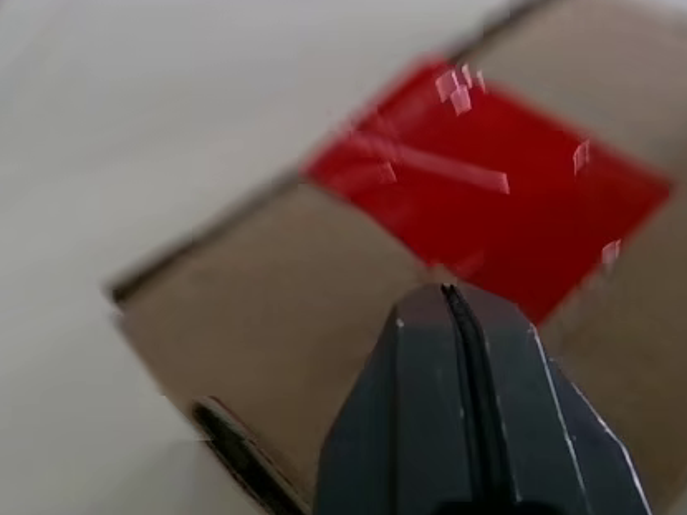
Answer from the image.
From the camera, how far is the tape at 489,191?
Roughly 11.6 centimeters from the viewpoint.

what is distance of the surface at 510,144 to the camera
Looks like 12.1 centimeters.

Am I right that the surface at 252,227 is closer to the camera than the surface at 585,313, or not?
No.

what depth is the surface at 341,283 at
That's 11.0 centimeters.

How far from the camera would you say the surface at 204,308 is?
About 11.1 centimeters.

How far is the surface at 353,257 from where the picture was taken?
11.2 centimeters.

Measure the tape at 489,191 to the surface at 585,313, straight line.
That's roughly 3.0 centimeters.

